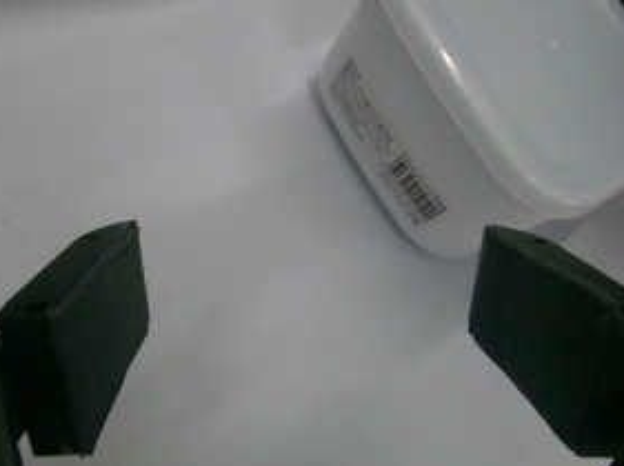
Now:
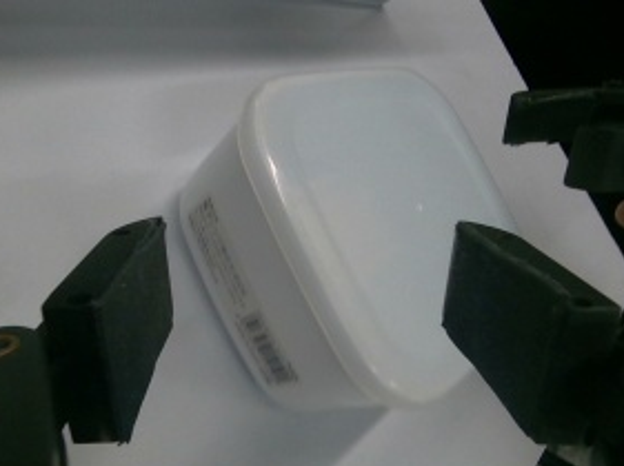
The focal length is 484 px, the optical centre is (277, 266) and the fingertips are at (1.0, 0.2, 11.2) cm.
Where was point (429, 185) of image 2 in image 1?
[561, 21]
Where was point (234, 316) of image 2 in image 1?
[379, 166]
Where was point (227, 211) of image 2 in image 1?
[369, 63]
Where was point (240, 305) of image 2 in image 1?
[386, 153]
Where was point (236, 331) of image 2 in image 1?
[380, 181]
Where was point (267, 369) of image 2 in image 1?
[414, 210]
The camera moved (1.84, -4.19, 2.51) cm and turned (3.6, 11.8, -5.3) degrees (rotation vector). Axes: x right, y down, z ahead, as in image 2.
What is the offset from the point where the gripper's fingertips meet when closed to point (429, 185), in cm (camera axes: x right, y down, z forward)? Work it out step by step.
In image 1: (561, 21)
Lens distortion: small
With the camera's turn undone = (561, 21) rotated by (-3.6, -11.8, 5.3) degrees = (452, 98)
Shift in y = 98 − 185 = -87 px
Pixels from centre = 98 − 266 = -168 px
Depth = (focal length × move down − pixels from centre × move ahead) / shift = (484 × (-4.19) − (-168) × 2.51) / (-87) = (-2027.96 − (-421.68)) / (-87) = -1606.28 / (-87) = 18.5 cm
Right of the camera = (x − centre x) × depth / focal length = (429 − 277) × 18.5 / 484 = 5.8 cm
Down from the camera = (y − centre y) × depth / focal length = (185 − 266) × 18.5 / 484 = -3.1 cm
From the fingertips = (right, down, depth) − fingertips = (5.8, -3.1, 18.5) − (1.0, 0.2, 11.2) = (4.8, -3.3, 7.3) cm
Would the fingertips close on that exact spot? no
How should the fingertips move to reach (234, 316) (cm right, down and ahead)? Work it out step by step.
In image 1: (379, 166)
Lens distortion: small
With the camera's turn undone = (379, 166) rotated by (-3.6, -11.8, 5.3) degrees = (285, 204)
Shift in y = 204 − 316 = -112 px
Pixels from centre = 204 − 266 = -62 px
Depth = (focal length × move down − pixels from centre × move ahead) / shift = (484 × (-4.19) − (-62) × 2.51) / (-112) = (-2027.96 − (-155.62)) / (-112) = -1872.34 / (-112) = 16.7 cm
Right of the camera = (x − centre x) × depth / focal length = (234 − 277) × 16.7 / 484 = -1.5 cm
Down from the camera = (y − centre y) × depth / focal length = (316 − 266) × 16.7 / 484 = 1.7 cm
From the fingertips = (right, down, depth) − fingertips = (-1.5, 1.7, 16.7) − (1.0, 0.2, 11.2) = (-2.5, 1.5, 5.5) cm
Would the fingertips close on that exact spot? no
